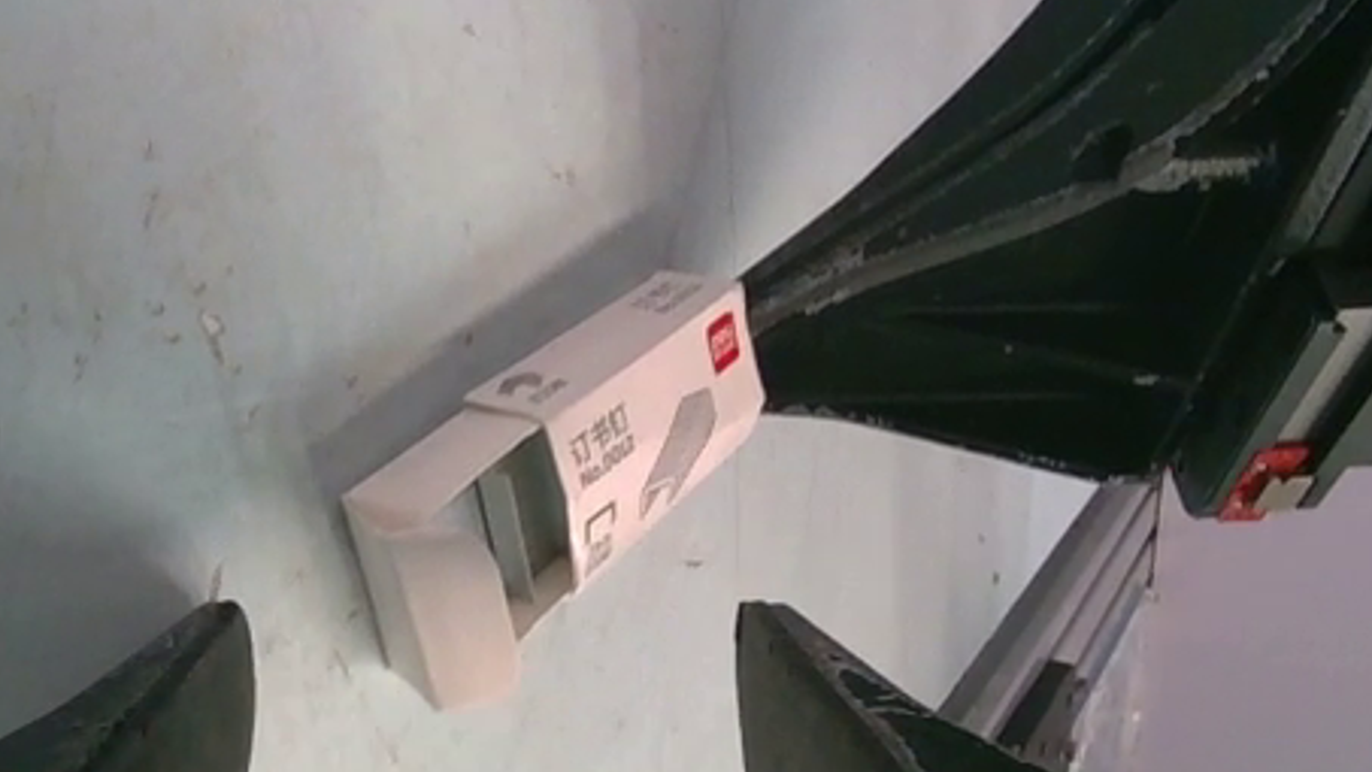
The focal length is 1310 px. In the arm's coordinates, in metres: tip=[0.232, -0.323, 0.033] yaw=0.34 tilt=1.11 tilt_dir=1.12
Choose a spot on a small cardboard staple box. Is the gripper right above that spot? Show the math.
Small cardboard staple box: pixel (519, 501)
Spot straight below the gripper: (313, 593)
Offset right in the image ≈ 0.024 m
Offset up in the image ≈ 0.010 m
Image right, in the arm's axes = (cos(yaw), sin(yaw)) = (cos(0.34), sin(0.34)) = (0.943, 0.333)
Image up, in the arm's axes = (-sin(yaw), cos(yaw)) = (-0.333, 0.943)
Move = offset right * image right + offset up * image up = 0.024 * (0.943, 0.333) + 0.010 * (-0.333, 0.943) = (0.019, 0.017) m
Target = tip + move = (0.232, -0.323) + (0.019, 0.017) = (0.251, -0.306) m
Distance to move = sqrt(0.019^2 + 0.017^2) = 0.025 m
Lined up (within 0.02 m)? 0.025 >= 0.02, so no
